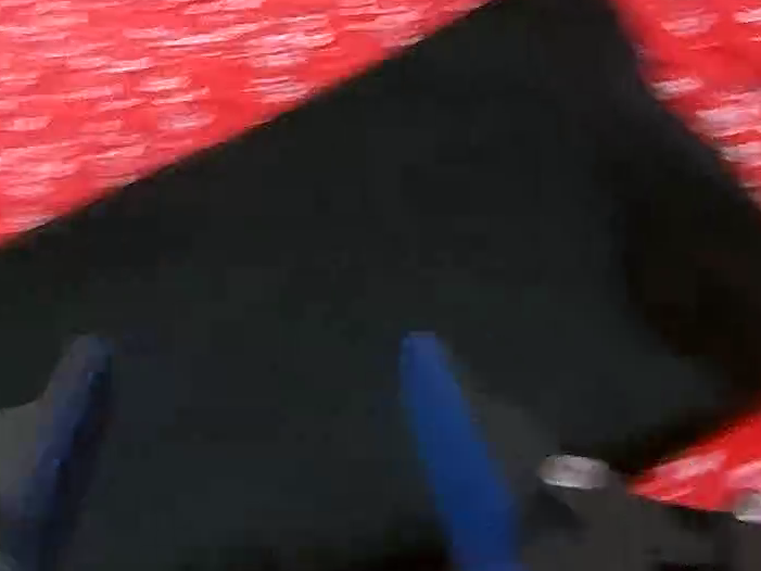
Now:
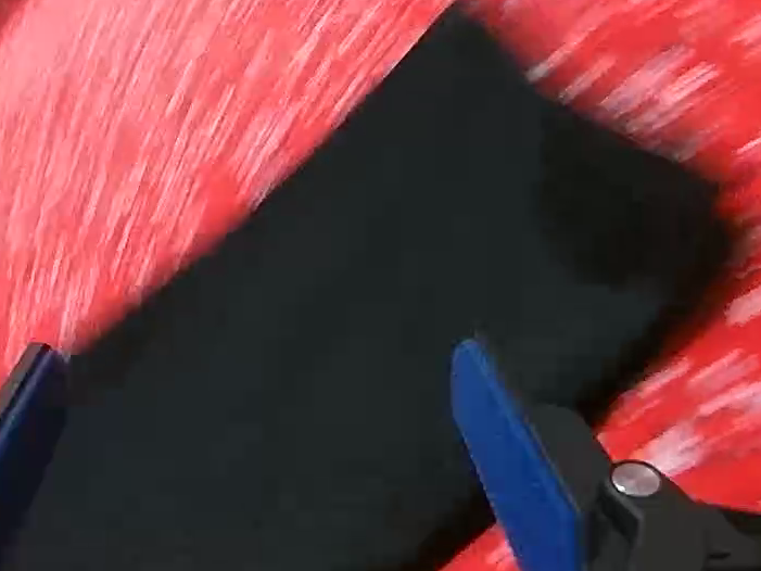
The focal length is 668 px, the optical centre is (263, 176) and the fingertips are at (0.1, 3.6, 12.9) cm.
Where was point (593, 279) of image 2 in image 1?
[653, 329]
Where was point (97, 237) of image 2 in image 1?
[86, 109]
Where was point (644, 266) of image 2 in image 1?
[712, 327]
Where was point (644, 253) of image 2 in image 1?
[715, 310]
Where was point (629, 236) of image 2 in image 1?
[703, 283]
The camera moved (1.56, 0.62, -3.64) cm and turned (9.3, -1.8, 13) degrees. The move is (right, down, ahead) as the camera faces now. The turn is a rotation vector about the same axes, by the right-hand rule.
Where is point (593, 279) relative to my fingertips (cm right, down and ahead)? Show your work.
Match in image 1: (653, 329)
Lens distortion: too large to triangulate
Depth: about 16.4 cm
Right of the camera: about 9.0 cm
Down from the camera: about 2.8 cm
Offset = (right, down, depth) - fingertips = (9.0, 2.8, 16.4) - (0.1, 3.6, 12.9) = (8.9, -0.8, 3.5) cm
If I closed now, would that point be between the fingertips? no
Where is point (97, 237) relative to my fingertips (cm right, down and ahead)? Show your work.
Match in image 1: (86, 109)
Lens distortion: small
With the camera's turn undone = (86, 109) rotated by (-9.3, 1.8, -13) degrees = (110, 256)
Parallax in y = 256 - 237 = 19 px
Pixels from centre = 256 - 176 = 80 px
Depth = (focal length * move down - pixels from centre * move ahead) / parallax = (668 * 0.62 - 80 * (-3.64)) / 19 = (414.16 - (-291.2)) / 19 = 705.36 / 19 = 37.1 cm
Right of the camera: about -9.5 cm
Down from the camera: about 3.5 cm
Offset = (right, down, depth) - fingertips = (-9.5, 3.5, 37.1) - (0.1, 3.6, 12.9) = (-9.6, -0.1, 24.2) cm
If I closed now, would that point be between the fingertips? no
